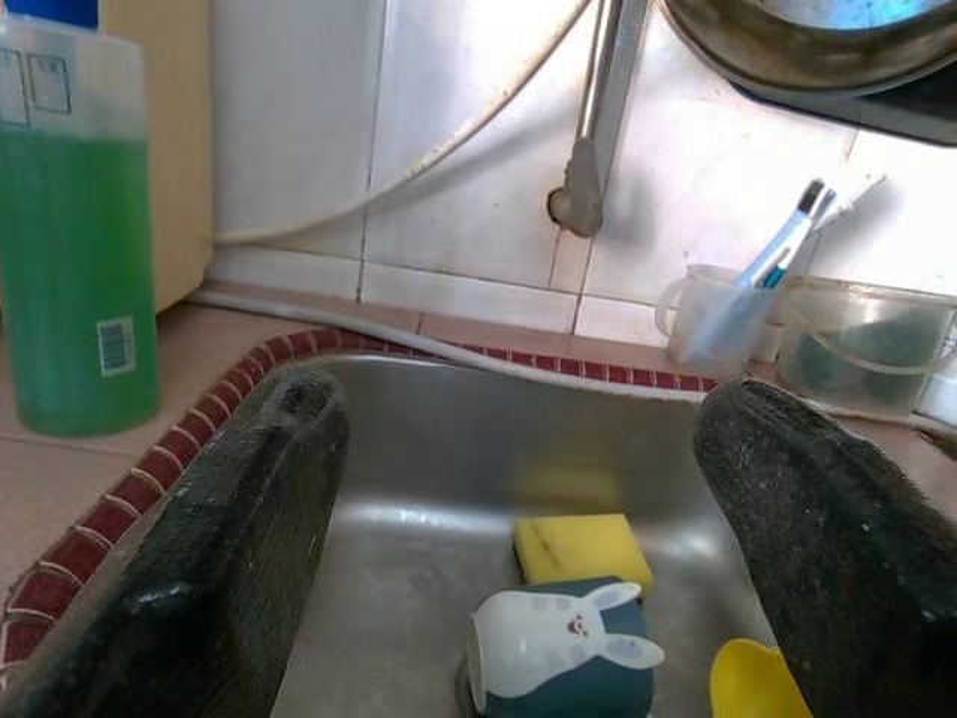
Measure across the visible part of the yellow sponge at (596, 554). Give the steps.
Real span ≈ 9.7 cm
Endpoints: (518, 554), (642, 554)
Span in the image = 642 - 518 = 124 px
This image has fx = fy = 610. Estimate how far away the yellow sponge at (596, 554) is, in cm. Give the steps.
Depth = focal length · real span / span in the image = 610 · 9.7 / 124 = 47.7 cm
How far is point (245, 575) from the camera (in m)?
0.063
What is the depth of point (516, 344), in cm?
49.7
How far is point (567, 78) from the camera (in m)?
0.461
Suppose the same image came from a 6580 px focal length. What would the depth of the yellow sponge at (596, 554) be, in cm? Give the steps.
Depth = focal length · real span / span in the image = 6580 · 9.7 / 124 = 514.7 cm
